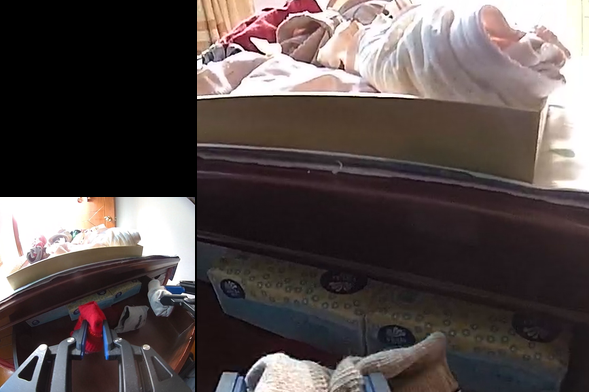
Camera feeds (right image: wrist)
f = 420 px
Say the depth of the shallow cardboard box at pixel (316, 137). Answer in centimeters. 19.5
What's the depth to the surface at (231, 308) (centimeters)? 30.4
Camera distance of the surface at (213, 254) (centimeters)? 31.6
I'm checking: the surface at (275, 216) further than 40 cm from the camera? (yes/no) no
